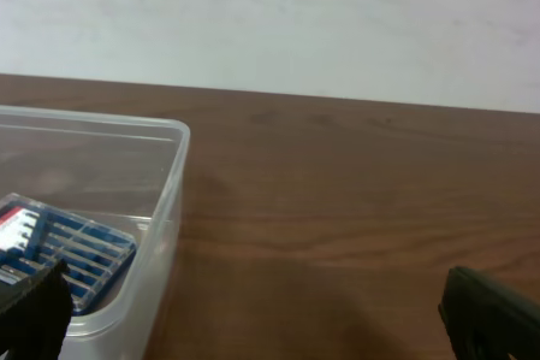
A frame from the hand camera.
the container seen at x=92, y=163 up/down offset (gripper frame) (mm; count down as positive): 72
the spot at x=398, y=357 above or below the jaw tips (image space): below
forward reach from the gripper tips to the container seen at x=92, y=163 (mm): 226
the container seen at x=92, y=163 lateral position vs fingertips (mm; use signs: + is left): 138
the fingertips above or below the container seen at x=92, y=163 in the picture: below
